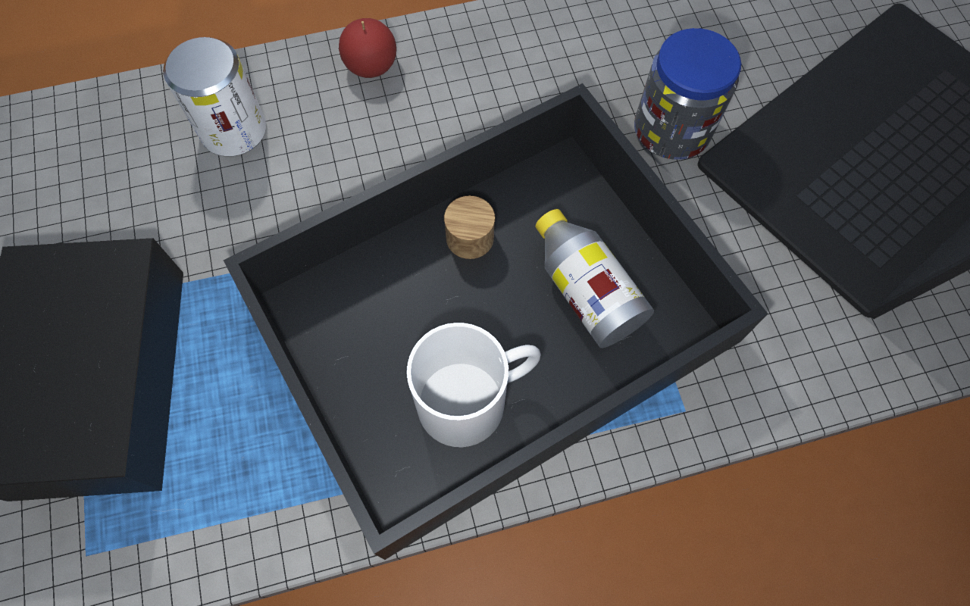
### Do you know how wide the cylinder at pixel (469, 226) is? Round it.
0.05 meters

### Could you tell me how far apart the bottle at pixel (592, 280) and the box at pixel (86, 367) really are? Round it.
0.45 meters

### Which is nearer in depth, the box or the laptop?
The box

